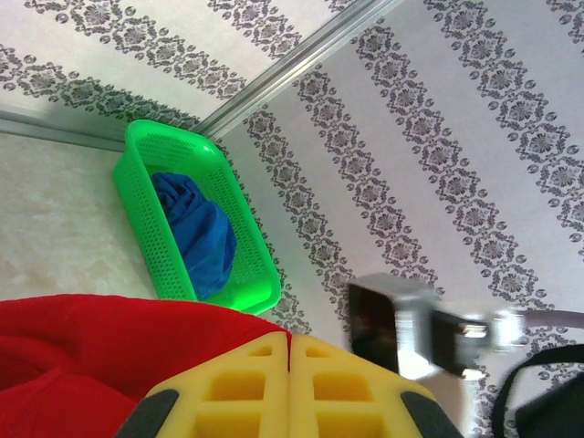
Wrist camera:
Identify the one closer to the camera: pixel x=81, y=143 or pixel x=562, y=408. Pixel x=562, y=408 sits closer.
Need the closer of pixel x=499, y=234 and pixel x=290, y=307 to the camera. Looks like pixel x=499, y=234.
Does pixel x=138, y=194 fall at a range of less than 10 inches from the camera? No.
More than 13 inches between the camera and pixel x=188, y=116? Yes.
